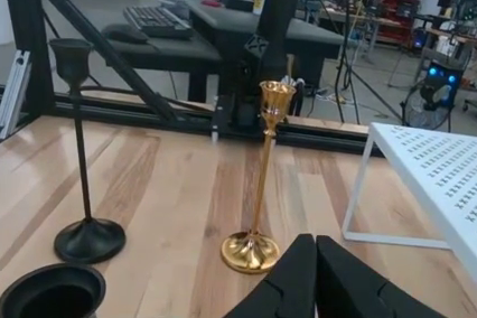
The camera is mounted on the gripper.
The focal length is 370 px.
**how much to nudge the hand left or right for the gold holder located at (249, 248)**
4.6 cm left

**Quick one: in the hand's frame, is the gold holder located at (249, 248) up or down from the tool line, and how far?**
14.4 cm down

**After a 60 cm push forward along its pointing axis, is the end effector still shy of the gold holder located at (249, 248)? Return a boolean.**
false

